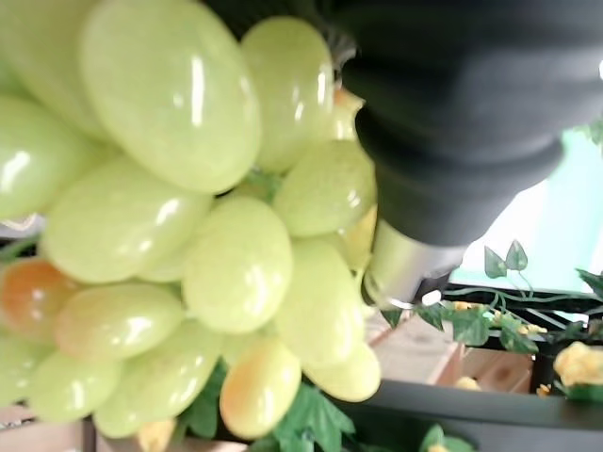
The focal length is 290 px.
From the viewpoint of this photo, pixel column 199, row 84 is 2.0 inches away.
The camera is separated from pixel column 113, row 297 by 3.1 inches.
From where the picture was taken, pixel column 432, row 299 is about 3.6 inches away.
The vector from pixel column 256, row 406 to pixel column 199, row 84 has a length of 3.4 inches.
